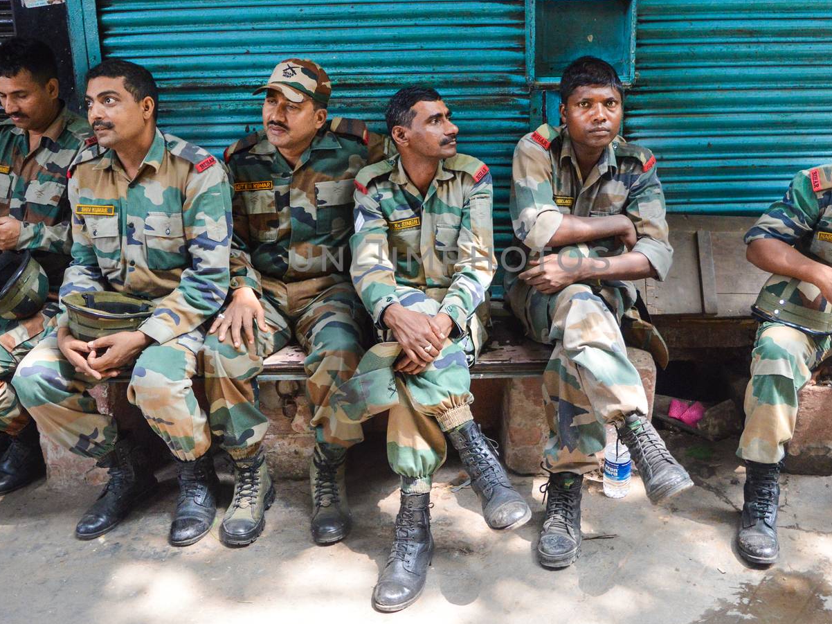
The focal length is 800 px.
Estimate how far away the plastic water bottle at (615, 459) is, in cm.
349.4
